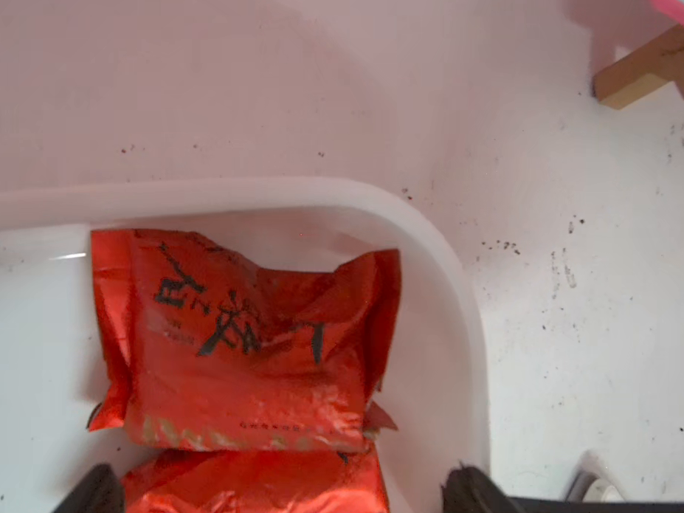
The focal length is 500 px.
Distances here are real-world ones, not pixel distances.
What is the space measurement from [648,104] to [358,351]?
0.790 feet

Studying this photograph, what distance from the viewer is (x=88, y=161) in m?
0.130

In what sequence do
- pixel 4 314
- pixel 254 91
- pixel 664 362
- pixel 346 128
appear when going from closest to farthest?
pixel 4 314, pixel 254 91, pixel 346 128, pixel 664 362

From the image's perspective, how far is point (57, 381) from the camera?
132 mm

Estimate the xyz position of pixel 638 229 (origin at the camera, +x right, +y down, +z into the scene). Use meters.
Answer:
(0.158, -0.015, 0.292)

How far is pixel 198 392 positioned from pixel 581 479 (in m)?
0.233

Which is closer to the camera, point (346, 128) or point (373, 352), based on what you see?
point (373, 352)

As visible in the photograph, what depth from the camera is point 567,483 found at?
0.277 metres

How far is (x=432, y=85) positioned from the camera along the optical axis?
0.652 feet

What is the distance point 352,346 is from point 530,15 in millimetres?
173

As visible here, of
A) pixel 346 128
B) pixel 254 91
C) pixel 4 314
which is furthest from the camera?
pixel 346 128

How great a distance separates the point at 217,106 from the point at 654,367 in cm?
28.9

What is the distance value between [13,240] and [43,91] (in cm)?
3.9

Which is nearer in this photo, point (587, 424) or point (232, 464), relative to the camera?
point (232, 464)

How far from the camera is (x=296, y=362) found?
133 millimetres

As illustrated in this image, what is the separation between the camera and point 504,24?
218mm

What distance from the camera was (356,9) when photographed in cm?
17.5

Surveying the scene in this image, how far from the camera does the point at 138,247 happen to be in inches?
4.99

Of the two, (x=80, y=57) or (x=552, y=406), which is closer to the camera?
(x=80, y=57)

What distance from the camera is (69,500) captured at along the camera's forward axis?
0.264 feet

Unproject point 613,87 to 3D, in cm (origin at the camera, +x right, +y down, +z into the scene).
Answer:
(12.7, -7.7, 25.0)

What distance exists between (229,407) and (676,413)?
12.22 inches

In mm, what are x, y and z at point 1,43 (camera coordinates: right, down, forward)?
(-89, -52, 115)
